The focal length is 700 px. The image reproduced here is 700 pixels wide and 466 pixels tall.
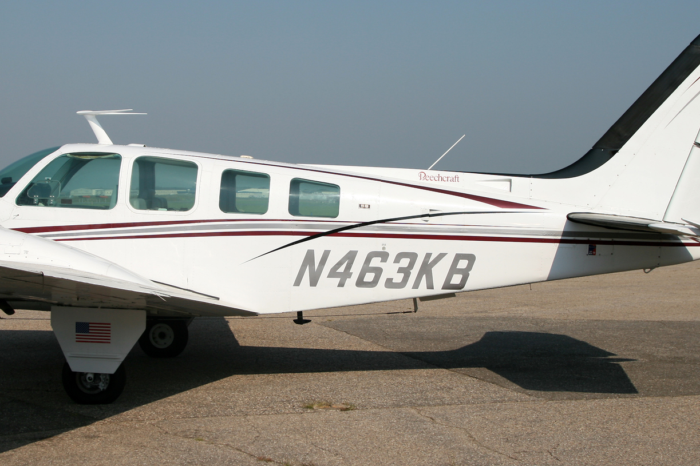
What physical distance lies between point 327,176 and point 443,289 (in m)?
1.66

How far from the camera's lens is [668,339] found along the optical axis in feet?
32.2

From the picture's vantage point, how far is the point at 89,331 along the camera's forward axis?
6.03 meters

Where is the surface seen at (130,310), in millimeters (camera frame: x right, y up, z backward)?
(-1962, -698, -6095)

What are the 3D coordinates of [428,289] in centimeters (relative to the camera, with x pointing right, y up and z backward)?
(79, -58, -731)

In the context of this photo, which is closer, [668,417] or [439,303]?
[668,417]

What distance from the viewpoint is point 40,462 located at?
4720mm

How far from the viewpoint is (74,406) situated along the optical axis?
6.09 metres

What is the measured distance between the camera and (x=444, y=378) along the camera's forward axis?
746 cm

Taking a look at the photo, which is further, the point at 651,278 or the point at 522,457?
the point at 651,278

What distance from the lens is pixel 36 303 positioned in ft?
21.5

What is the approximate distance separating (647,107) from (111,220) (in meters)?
5.92

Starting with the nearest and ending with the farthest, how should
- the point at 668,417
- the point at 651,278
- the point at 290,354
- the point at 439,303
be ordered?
the point at 668,417 < the point at 290,354 < the point at 439,303 < the point at 651,278

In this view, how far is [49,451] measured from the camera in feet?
16.2

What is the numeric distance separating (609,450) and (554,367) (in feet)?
8.99

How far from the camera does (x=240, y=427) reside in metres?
5.64

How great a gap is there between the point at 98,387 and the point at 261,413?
1504 millimetres

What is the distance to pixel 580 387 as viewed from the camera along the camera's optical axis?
7267 mm

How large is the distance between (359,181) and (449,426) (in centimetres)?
263

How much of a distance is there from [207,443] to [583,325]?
7302 mm

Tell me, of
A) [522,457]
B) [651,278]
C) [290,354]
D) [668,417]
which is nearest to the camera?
[522,457]

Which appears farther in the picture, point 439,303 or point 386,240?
point 439,303

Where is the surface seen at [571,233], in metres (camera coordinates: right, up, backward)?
(2.27, 0.01, -7.53)
